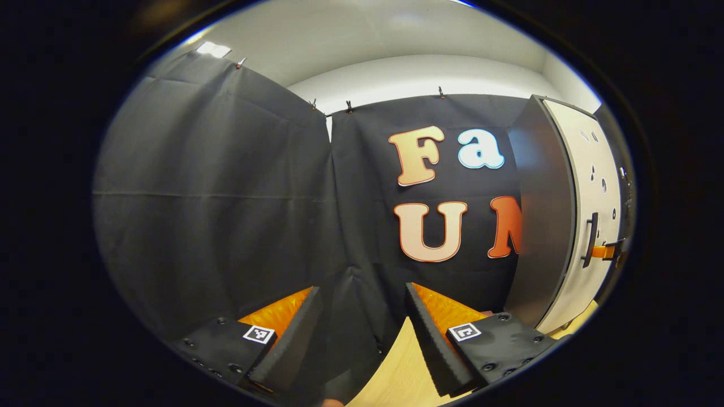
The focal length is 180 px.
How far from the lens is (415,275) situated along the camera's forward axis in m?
0.85

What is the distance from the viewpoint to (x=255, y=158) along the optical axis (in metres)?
0.50

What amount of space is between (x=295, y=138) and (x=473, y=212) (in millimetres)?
878

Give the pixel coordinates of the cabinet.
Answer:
[540, 215]

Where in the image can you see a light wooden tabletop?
(396, 373)

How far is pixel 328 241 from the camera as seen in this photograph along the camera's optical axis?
839mm

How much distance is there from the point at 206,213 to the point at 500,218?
1057mm

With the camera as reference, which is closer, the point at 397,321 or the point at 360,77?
the point at 397,321

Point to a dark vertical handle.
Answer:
(593,235)

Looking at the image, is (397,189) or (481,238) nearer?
(481,238)

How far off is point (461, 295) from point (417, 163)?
31.32 inches

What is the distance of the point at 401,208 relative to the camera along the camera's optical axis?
2.860 feet

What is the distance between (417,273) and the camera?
844mm

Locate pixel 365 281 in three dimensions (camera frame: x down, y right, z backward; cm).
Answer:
(47.0, 1.8, -90.8)

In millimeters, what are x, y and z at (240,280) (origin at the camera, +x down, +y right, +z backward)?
(239, -344, -383)

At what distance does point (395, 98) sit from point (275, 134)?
2.504 feet

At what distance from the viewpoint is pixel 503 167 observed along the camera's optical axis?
25.28 inches

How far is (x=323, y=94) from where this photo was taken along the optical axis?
5.662ft

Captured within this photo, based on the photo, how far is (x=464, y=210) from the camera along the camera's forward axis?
730mm

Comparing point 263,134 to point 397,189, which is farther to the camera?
point 397,189

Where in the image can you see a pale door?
(599, 186)
